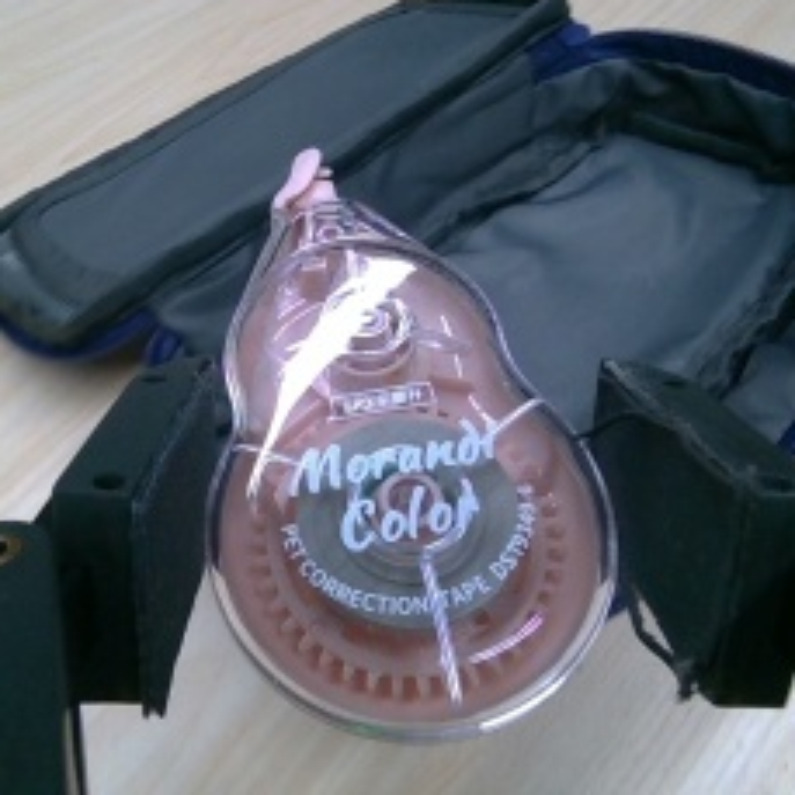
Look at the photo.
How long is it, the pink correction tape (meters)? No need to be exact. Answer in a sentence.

That's around 0.07 m.

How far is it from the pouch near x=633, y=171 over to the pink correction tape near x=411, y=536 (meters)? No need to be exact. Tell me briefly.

Just about 0.22 m.

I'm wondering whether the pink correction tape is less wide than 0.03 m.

No.

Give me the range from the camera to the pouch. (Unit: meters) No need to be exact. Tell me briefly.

About 0.27 m.

